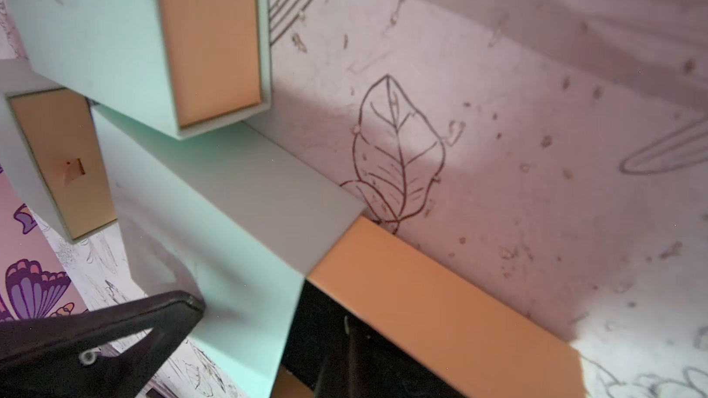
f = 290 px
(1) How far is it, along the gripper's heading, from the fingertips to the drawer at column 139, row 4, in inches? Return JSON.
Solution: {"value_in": 0.5}
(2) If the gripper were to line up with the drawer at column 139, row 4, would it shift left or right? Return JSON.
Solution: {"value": "left"}
